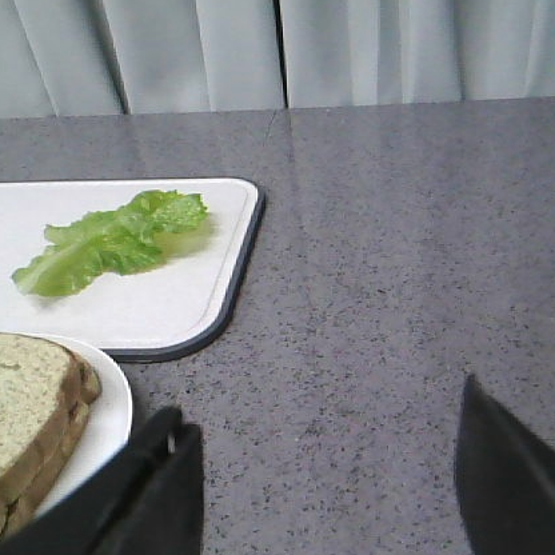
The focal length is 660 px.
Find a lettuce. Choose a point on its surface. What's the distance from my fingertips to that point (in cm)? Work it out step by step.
Where the fingertips would meet: at (329, 450), depth ≈ 11.7 cm
Lettuce: at (124, 239), depth ≈ 50.2 cm
Ahead = object depth - fingertip depth = 50.2 - 11.7 = 38.5 cm
Right of the fingertips ≈ -14.6 cm
Down from the fingertips ≈ -5.5 cm
Distance = √(ahead² + right² + down²) = √(38.5² + (-14.6)² + (-5.5)²) = 41.5 cm
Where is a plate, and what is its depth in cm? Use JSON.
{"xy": [110, 422], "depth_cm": 36.7}
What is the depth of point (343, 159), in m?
0.645
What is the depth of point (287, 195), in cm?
59.4
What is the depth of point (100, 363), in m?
0.394
